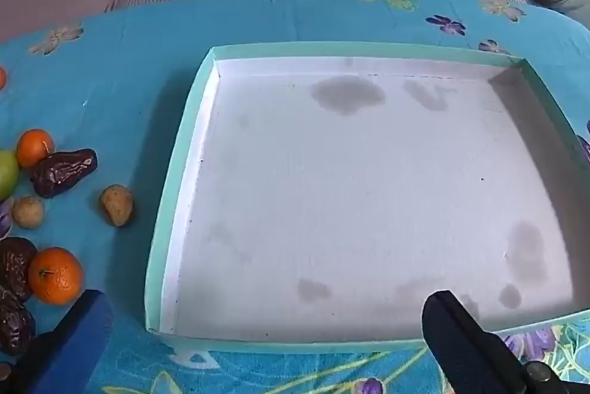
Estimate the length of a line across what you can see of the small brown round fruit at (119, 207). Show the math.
Real size ≈ 2.7 cm
Edge pixels: (109, 185), (127, 223)
Apparent size = √((127 - 109)² + (223 - 185)²) = 42 px
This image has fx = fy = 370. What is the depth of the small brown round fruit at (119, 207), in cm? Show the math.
Depth = focal length × real size / apparent size = 370 × 2.7 / 42 = 23.8 cm
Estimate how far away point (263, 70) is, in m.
0.308
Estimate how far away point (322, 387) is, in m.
0.164
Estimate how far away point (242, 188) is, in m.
0.242
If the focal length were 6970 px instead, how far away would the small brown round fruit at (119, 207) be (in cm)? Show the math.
Depth = focal length × real size / apparent size = 6970 × 2.7 / 42 = 448.1 cm
